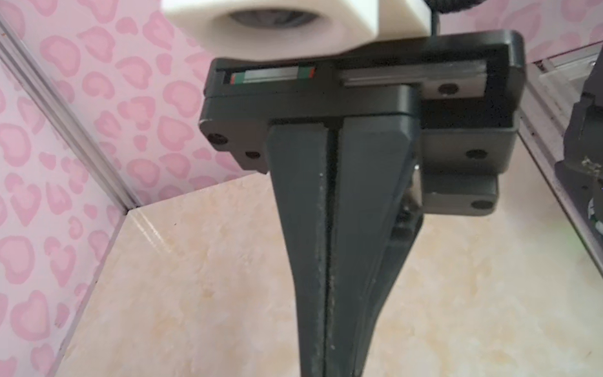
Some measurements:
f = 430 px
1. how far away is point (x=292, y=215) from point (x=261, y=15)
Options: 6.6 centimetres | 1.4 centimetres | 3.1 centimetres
6.6 centimetres
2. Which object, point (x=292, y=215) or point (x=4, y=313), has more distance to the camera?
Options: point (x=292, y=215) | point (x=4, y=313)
point (x=4, y=313)
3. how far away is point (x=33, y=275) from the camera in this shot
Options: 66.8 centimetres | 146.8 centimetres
66.8 centimetres
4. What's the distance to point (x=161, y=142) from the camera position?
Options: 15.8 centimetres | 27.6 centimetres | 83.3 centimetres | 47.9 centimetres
83.3 centimetres
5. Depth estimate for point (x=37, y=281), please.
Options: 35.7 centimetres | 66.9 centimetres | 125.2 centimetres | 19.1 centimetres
66.9 centimetres
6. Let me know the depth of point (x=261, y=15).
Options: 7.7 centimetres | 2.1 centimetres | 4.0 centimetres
7.7 centimetres
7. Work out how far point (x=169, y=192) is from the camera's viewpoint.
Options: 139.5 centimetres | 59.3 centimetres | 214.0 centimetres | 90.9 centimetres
90.9 centimetres
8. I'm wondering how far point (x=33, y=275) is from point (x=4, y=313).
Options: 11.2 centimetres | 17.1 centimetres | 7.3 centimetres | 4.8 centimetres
7.3 centimetres
